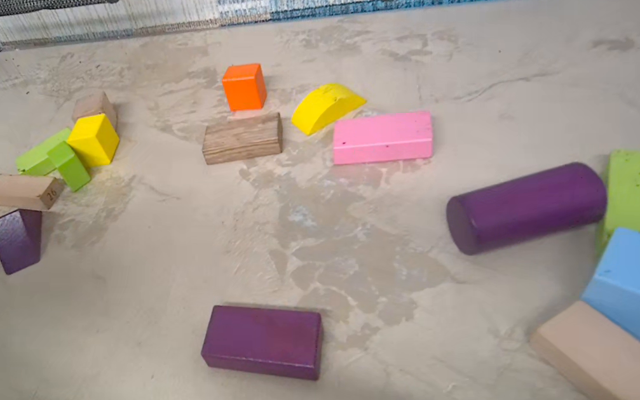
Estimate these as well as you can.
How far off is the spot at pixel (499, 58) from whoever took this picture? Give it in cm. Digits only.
37
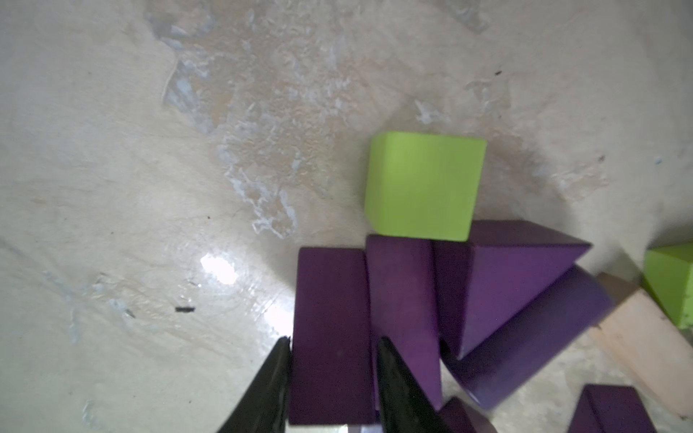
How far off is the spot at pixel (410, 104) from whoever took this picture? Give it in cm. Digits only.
10
